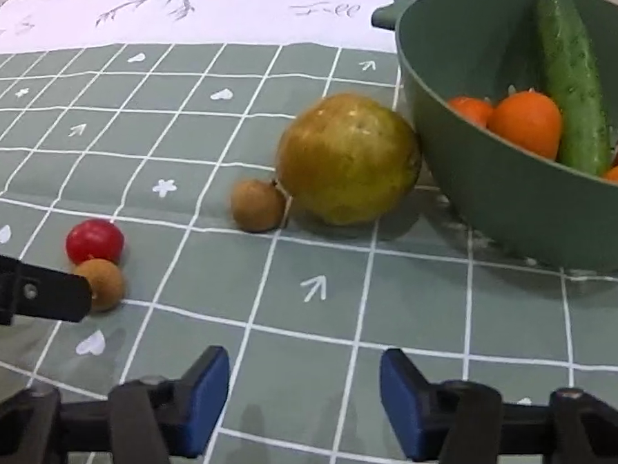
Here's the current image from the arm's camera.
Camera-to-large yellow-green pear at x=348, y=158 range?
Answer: 222mm
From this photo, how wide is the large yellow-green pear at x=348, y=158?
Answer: 65mm
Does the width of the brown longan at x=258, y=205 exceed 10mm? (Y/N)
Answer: Y
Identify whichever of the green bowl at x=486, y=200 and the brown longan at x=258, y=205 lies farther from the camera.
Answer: the brown longan
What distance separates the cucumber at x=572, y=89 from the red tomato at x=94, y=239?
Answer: 261mm
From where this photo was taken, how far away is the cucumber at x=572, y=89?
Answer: 244mm
